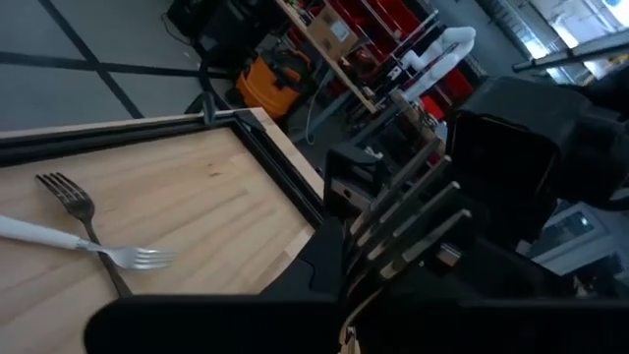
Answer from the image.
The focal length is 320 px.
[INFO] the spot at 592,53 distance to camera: 2.9 meters.
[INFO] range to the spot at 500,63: 4.1 meters.
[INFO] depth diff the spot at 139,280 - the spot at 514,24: -3.5 meters.
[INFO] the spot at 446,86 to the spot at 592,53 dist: 1.3 meters.
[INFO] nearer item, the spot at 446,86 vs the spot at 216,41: The spot at 216,41.
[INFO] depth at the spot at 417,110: 2.4 meters.
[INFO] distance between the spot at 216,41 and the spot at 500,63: 3.5 meters.
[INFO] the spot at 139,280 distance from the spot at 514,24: 4.8 meters.
